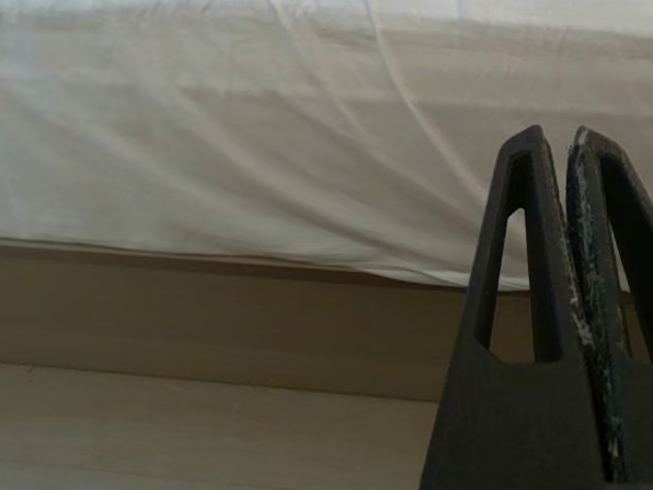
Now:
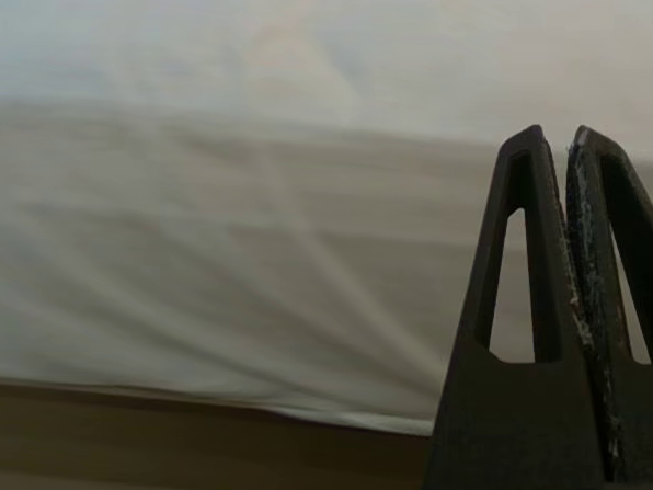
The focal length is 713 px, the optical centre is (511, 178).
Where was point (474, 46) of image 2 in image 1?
out of view
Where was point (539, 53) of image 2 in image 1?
out of view
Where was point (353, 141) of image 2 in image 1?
[454, 29]
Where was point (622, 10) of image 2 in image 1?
out of view
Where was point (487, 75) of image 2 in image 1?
out of view
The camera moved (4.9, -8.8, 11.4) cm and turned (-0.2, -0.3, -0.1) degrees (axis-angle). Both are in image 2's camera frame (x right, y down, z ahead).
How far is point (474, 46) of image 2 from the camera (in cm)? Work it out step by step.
Same point in image 1: out of view, so can't triangulate
Estimated depth ≈ 41.7 cm
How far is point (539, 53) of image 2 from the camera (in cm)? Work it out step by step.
Same point in image 1: out of view, so can't triangulate
Estimated depth ≈ 40.9 cm
